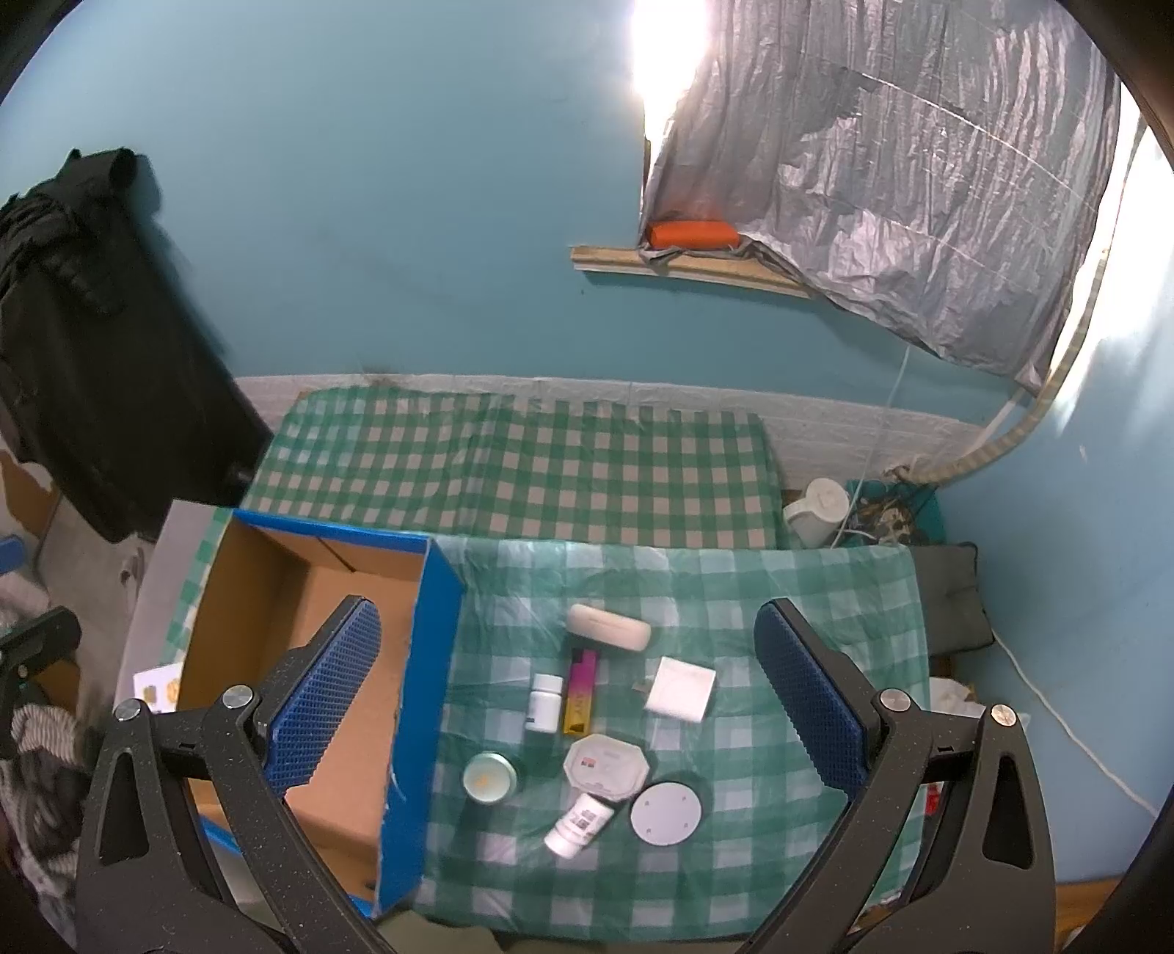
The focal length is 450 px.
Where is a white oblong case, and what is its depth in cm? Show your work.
Position in the image: (608, 627)
Opposite edges: (566, 616), (649, 640)
Apparent size = √((649 − 566)² + (640 − 616)²) = 86 px
True size ≈ 7.4 cm
Depth = focal length × true size ÷ apparent size = 450 × 7.4 ÷ 86 = 38.7 cm
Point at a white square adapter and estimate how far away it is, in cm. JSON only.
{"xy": [680, 686], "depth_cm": 34.1}
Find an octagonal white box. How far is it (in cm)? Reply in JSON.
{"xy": [604, 766], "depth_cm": 31.2}
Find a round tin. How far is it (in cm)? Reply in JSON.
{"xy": [489, 776], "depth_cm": 27.5}
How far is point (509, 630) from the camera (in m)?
0.40
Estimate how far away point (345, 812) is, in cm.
29.4
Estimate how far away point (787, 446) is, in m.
1.02
